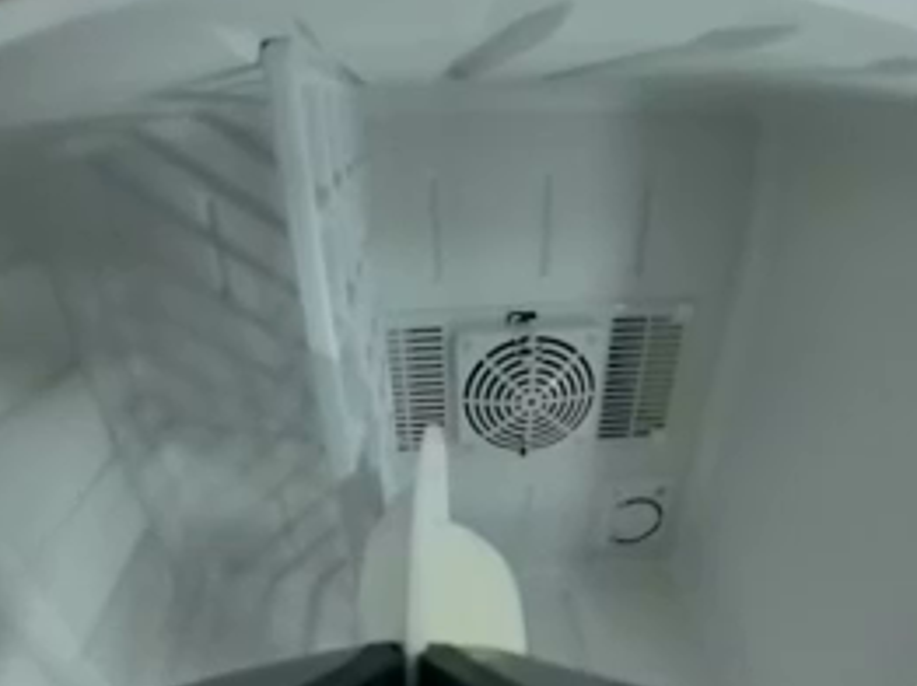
1. In this image, is the fan grille @ (530, 390) narrower than 4 cm? Reply YES or NO.
NO
